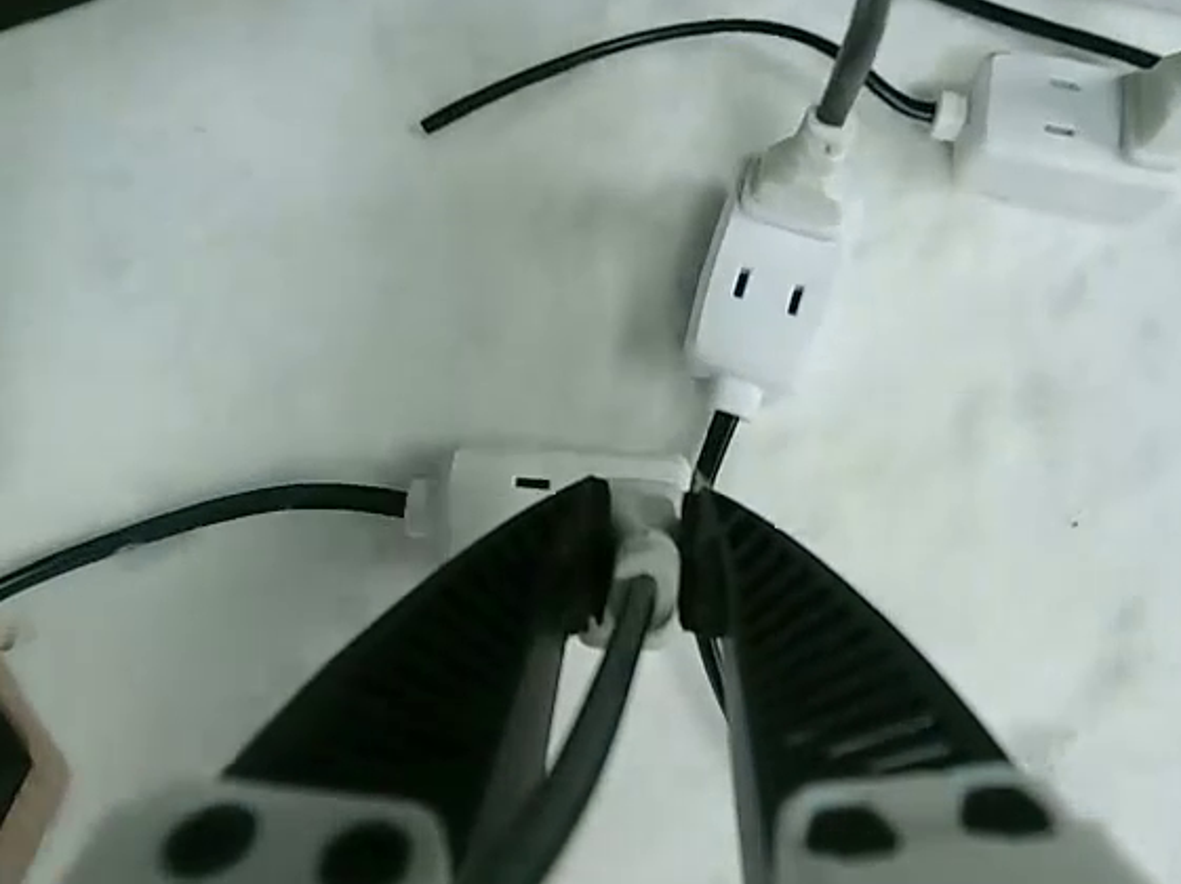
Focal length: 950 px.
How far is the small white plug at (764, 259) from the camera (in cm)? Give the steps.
True size ≈ 2.7 cm
Endpoints: (712, 242), (833, 283)
Apparent size = √((833 − 712)² + (283 − 242)²) = 128 px
Distance = focal length × true size / apparent size = 950 × 2.7 / 128 = 20.0 cm
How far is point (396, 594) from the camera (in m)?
0.20
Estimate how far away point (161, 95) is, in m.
0.23
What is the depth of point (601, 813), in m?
0.19
